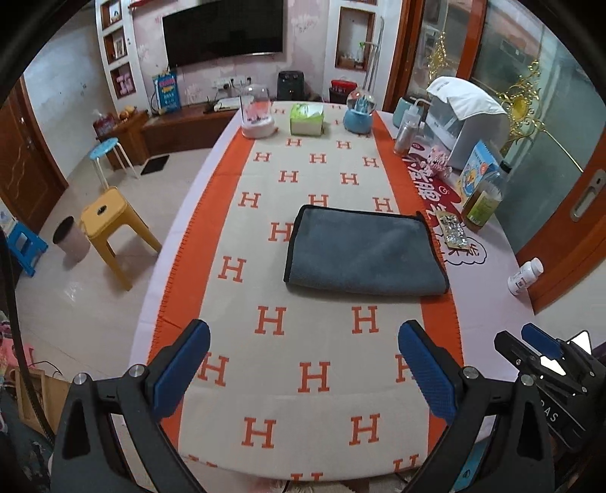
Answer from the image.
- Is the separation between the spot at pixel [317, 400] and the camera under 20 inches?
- yes
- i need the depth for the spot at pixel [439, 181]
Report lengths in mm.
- 581 millimeters
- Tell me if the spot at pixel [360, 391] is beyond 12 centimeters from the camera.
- yes
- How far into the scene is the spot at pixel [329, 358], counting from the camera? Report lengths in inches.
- 12.5 inches
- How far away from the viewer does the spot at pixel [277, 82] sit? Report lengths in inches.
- 61.2 inches
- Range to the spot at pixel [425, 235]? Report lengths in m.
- 0.437 meters
